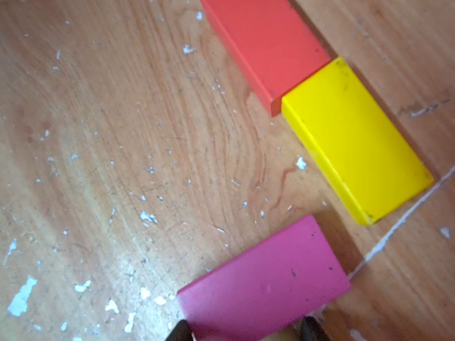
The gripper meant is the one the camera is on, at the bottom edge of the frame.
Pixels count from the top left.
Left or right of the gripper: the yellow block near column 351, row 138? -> Relative to the end effector, the yellow block near column 351, row 138 falls on the right.
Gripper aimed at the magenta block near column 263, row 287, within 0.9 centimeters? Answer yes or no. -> No
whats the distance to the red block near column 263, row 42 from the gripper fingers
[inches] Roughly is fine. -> From the fingertips, the distance to the red block near column 263, row 42 comes to 5 inches.
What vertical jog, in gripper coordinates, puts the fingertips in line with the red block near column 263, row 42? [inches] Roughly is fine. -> The up/down offset of the red block near column 263, row 42 from the tool axis, in the gripper's frame, is 4 inches up.
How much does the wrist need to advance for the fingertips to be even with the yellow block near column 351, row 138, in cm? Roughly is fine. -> In the pointing direction, the distance still to close between the jaws and the yellow block near column 351, row 138 is 3 centimeters.
